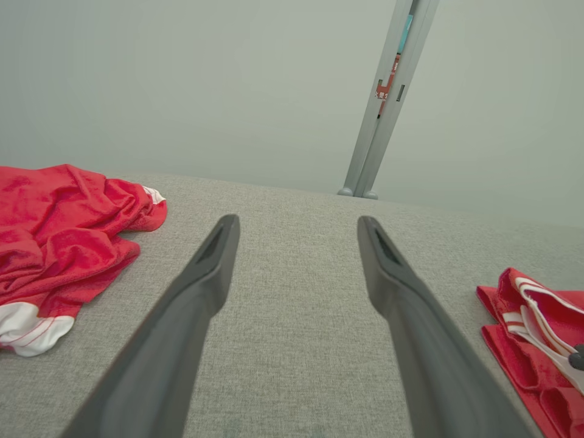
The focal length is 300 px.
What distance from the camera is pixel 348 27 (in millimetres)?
562

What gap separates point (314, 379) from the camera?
194mm

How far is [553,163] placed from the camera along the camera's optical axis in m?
0.739

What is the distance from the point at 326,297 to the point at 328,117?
504 mm

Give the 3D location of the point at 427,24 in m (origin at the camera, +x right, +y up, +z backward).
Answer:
(0.267, 0.384, -0.563)

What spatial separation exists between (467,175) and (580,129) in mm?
281

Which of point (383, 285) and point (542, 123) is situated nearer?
point (383, 285)

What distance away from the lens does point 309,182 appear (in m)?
0.743

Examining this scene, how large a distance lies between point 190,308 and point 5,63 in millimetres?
824

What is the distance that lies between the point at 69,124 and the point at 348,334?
29.21 inches

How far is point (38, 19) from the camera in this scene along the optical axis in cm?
52.6

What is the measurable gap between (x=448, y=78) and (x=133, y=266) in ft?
2.264

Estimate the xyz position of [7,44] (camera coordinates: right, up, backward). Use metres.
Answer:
(-0.570, 0.350, -0.544)

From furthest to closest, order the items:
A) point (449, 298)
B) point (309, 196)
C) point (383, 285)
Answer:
point (309, 196) > point (449, 298) > point (383, 285)

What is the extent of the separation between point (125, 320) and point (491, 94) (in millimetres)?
789

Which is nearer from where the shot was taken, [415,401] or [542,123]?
[415,401]

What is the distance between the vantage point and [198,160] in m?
0.698

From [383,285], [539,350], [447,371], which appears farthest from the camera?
[539,350]

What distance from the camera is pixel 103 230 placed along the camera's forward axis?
0.802ft

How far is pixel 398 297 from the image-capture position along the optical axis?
75 millimetres

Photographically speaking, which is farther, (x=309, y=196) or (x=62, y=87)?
(x=62, y=87)

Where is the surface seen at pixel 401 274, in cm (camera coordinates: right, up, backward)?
(2.9, -1.5, -7.9)

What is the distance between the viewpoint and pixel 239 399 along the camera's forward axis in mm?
177
